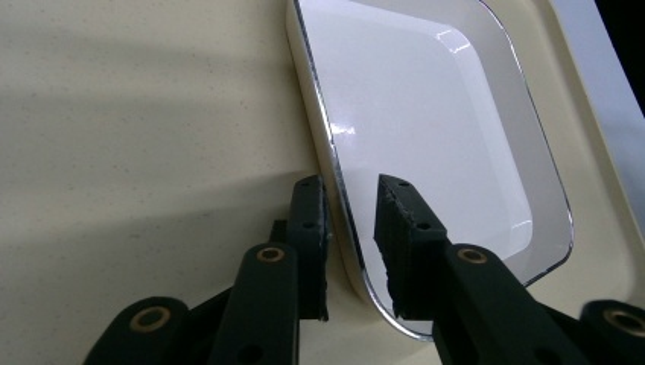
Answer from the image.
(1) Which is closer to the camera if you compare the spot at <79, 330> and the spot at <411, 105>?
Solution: The spot at <79, 330>
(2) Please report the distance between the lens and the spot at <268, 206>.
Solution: 114 millimeters
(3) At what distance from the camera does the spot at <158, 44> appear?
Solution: 109 millimeters
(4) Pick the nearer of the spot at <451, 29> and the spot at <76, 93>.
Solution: The spot at <76, 93>
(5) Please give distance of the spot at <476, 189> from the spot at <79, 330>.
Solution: 177 millimeters
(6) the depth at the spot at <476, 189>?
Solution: 178 millimeters
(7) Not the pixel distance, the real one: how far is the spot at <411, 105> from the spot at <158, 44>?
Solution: 115 millimeters
